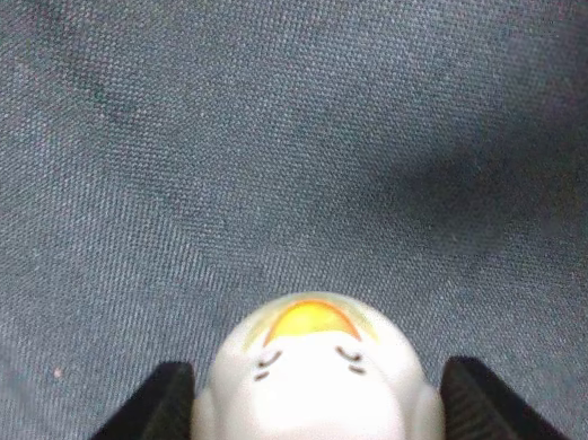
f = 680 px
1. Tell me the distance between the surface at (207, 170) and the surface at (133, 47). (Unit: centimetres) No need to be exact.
About 5 cm
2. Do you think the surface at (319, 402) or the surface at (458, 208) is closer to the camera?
The surface at (319, 402)
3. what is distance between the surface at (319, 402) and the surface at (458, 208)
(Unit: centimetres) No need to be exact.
About 17 cm
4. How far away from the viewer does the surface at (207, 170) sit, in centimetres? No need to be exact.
About 24 cm
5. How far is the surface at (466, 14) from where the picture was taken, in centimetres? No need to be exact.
About 23 cm
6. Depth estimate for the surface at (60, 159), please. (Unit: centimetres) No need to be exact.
About 24 cm
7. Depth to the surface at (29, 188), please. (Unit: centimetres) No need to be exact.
About 24 cm
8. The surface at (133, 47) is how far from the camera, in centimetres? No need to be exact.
About 23 cm
